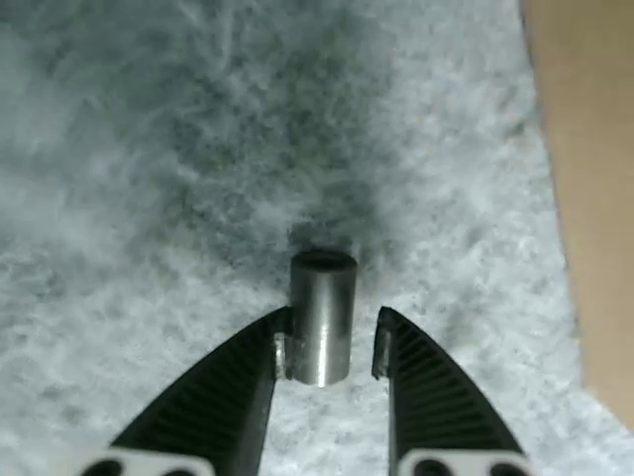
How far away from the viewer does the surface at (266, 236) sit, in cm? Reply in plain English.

That's 12.2 centimeters.

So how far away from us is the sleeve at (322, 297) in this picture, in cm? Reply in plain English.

About 11.3 centimeters from the camera.

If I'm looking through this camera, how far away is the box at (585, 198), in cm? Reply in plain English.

Roughly 11.7 centimeters.

